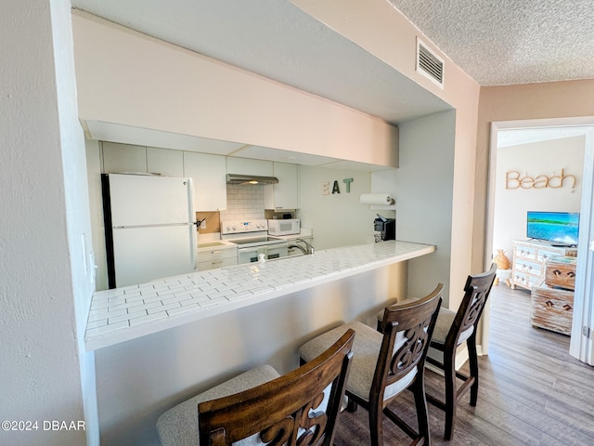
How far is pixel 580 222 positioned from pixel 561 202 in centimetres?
187

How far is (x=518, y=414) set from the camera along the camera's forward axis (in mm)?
1595

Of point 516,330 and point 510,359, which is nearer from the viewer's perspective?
point 510,359

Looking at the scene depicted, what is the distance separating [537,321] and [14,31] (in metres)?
4.13

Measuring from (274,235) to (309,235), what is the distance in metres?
0.53

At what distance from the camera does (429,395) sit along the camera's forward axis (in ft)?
5.67

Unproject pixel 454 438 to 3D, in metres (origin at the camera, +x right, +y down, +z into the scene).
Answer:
(0.92, 1.25, 1.44)

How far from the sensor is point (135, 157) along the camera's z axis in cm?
252

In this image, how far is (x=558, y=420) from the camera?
5.08 feet

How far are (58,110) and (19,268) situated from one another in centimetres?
36

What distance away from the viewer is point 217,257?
2.97 meters

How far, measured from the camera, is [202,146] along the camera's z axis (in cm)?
135

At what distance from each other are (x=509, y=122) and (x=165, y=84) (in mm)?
2483

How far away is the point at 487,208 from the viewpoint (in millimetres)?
2070

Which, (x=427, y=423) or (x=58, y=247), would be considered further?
(x=427, y=423)

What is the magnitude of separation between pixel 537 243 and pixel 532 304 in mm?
1296

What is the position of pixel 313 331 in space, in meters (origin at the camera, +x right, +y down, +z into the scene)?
(0.10, 0.68, 1.56)

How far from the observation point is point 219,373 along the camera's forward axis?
1185mm

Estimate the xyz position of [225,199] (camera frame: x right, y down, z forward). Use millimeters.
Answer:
(-940, -313, 3279)

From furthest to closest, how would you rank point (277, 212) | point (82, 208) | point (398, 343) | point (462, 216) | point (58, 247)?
point (277, 212) → point (462, 216) → point (398, 343) → point (82, 208) → point (58, 247)

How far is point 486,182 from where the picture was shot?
6.82 ft

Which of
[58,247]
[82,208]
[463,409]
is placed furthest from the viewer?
[463,409]

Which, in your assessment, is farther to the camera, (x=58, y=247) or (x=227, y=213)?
(x=227, y=213)
